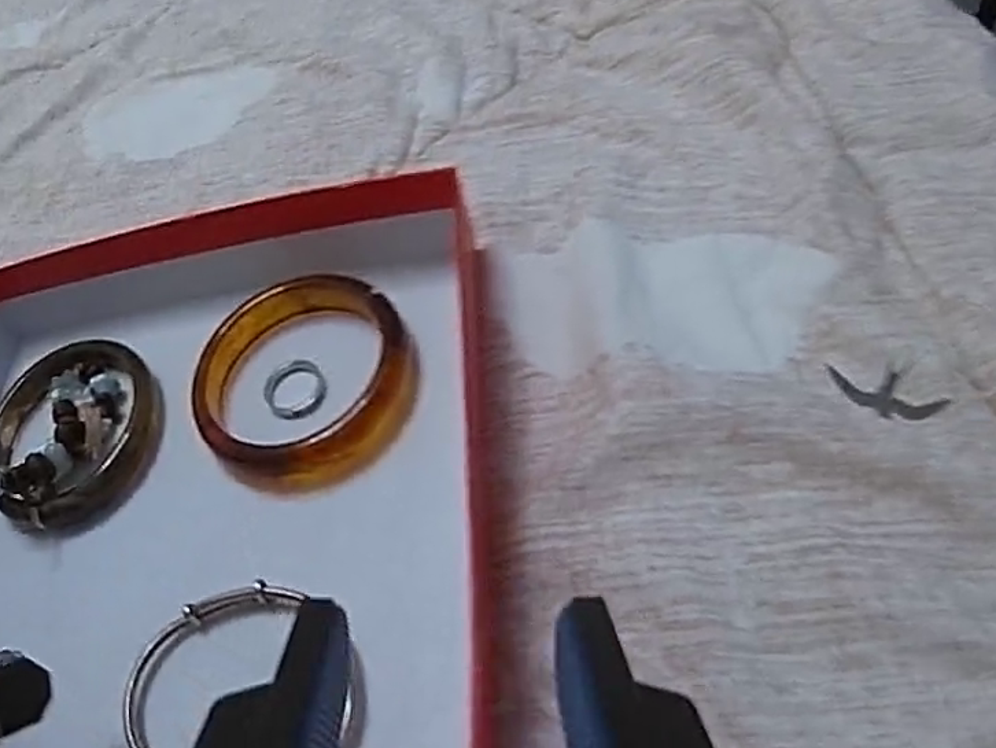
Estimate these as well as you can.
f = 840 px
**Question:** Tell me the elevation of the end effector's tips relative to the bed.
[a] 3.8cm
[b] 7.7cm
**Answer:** b

